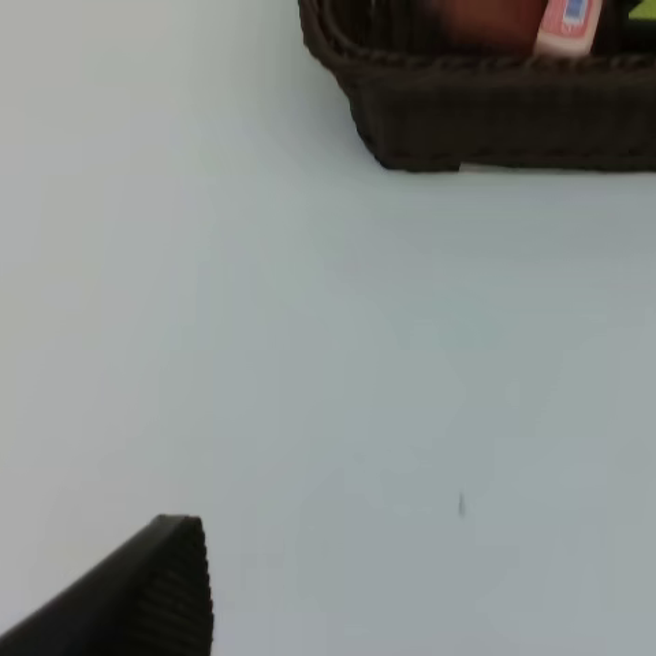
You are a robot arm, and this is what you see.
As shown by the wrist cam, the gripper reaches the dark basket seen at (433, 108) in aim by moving up.
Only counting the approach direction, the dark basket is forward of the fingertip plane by 31.0 cm.
